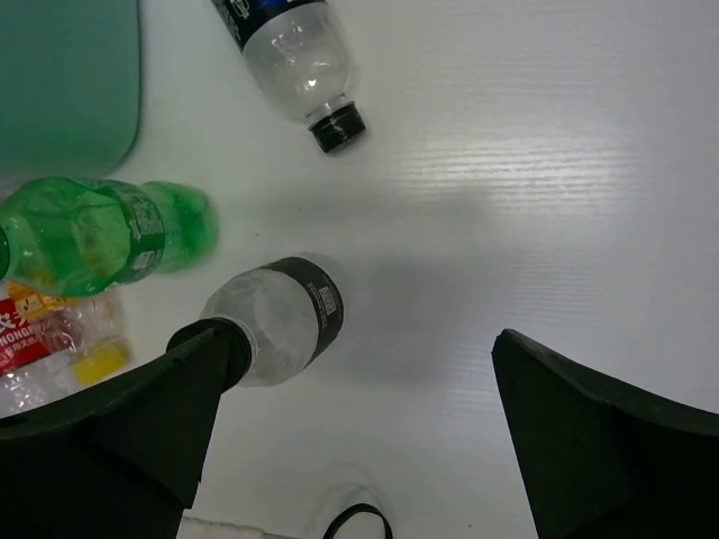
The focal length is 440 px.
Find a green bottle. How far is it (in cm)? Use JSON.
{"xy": [79, 238], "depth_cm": 20.6}
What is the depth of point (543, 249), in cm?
26.9
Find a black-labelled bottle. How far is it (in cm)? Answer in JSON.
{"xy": [290, 42], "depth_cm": 23.1}
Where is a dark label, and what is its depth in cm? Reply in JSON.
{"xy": [308, 274], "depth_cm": 24.4}
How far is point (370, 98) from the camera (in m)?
0.28
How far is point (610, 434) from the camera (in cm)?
7.9
